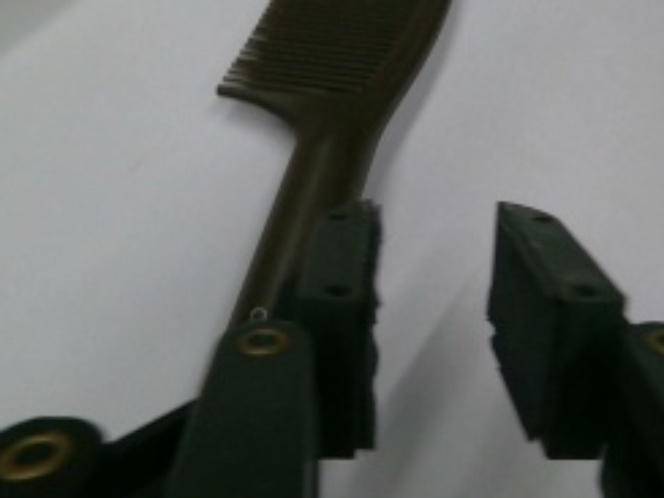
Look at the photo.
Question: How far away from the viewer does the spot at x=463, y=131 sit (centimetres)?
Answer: About 15.6 cm from the camera.

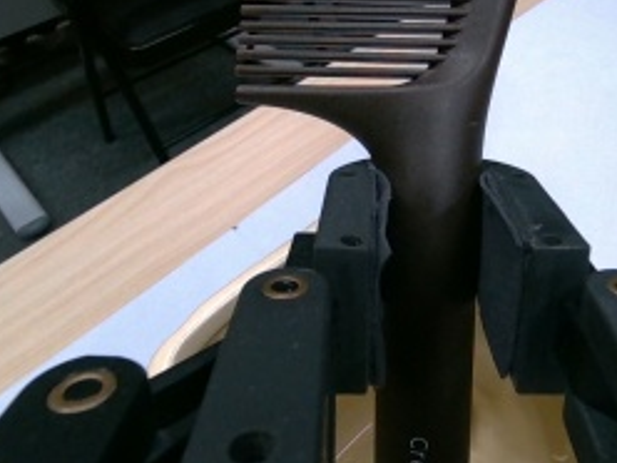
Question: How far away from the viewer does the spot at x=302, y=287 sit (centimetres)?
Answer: About 7.5 cm from the camera.

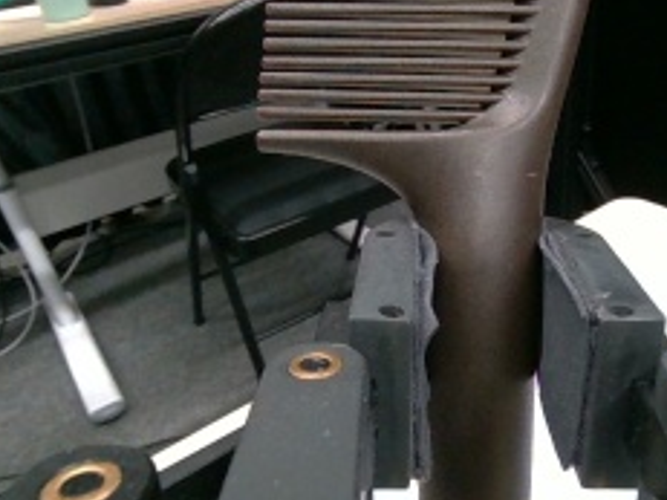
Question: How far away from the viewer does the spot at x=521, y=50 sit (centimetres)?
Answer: About 9.6 cm from the camera.

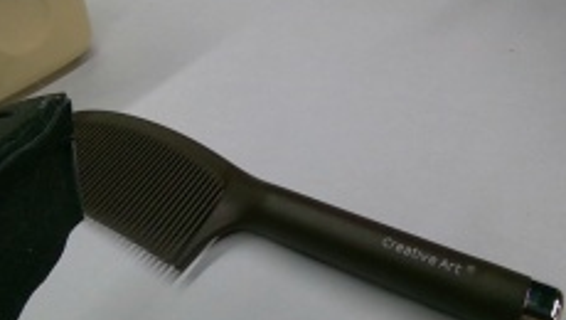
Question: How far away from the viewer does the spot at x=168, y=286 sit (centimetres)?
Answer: About 18.8 cm from the camera.

